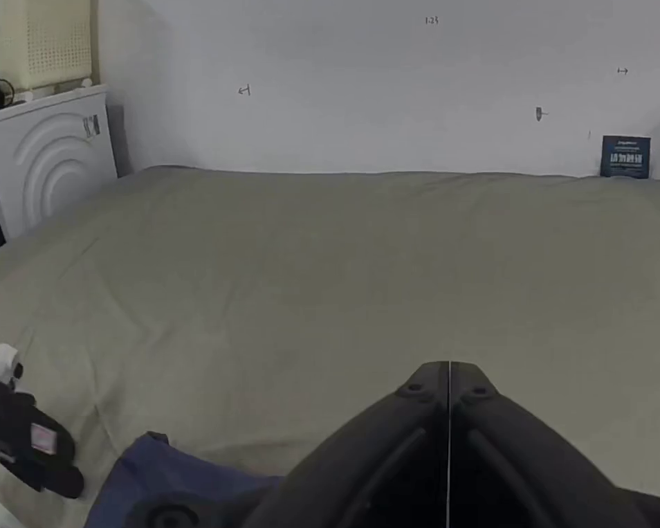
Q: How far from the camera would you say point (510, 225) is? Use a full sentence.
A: Point (510, 225) appears at a camera distance of 28.6in.
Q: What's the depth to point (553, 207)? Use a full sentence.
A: Point (553, 207) lies at roughly 30.8in from the camera.
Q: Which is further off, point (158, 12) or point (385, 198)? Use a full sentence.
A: Depth comparison of point (158, 12) and point (385, 198): the farther is point (158, 12).
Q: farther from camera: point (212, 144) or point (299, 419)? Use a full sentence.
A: Measured from the camera, the farther of point (212, 144) and point (299, 419) is point (212, 144).
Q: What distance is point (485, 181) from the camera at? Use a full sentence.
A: The depth of point (485, 181) is 39.6in.
